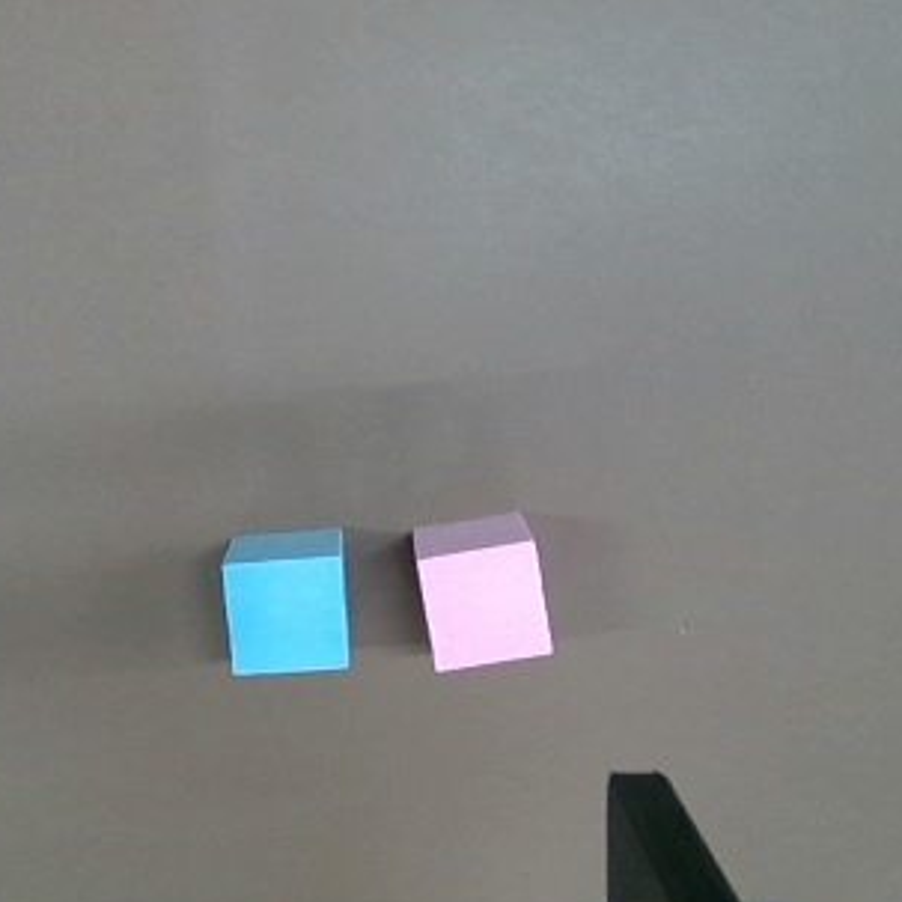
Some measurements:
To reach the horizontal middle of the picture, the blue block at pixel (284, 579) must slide right.
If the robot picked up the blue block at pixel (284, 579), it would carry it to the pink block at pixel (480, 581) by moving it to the right in the frame.
